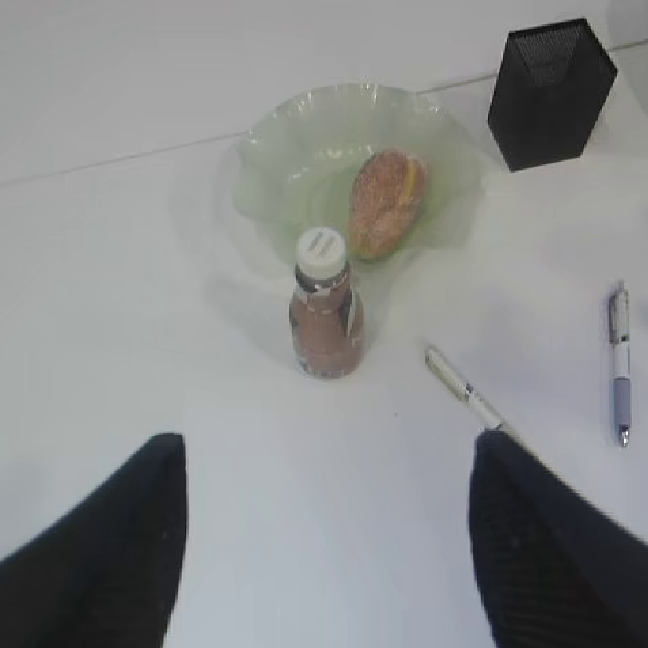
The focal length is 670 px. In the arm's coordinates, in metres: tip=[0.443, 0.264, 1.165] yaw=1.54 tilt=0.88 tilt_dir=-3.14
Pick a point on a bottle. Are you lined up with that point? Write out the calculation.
Bottle: pixel (325, 304)
Where the gripper would land if it went straight down: (340, 627)
Gap right in the picture ≈ -0.009 m
Gap up in the picture ≈ 0.190 m
Picture right, in the arm's axes = (cos(yaw), sin(yaw)) = (cos(1.54), sin(1.54)) = (0.031, 1.000)
Picture up, in the arm's axes = (-sin(yaw), cos(yaw)) = (-1.000, 0.031)
Move = gap right * picture right + gap up * picture up = -0.009 * (0.031, 1.000) + 0.190 * (-1.000, 0.031) = (-0.190, -0.003) m
Target = tip + move = (0.443, 0.264) + (-0.190, -0.003) = (0.253, 0.261) m
Length of the move = sqrt((-0.190)^2 + (-0.003)^2) = 0.190 m
Lined up (within 0.02 m)? 0.190 >= 0.02, so no
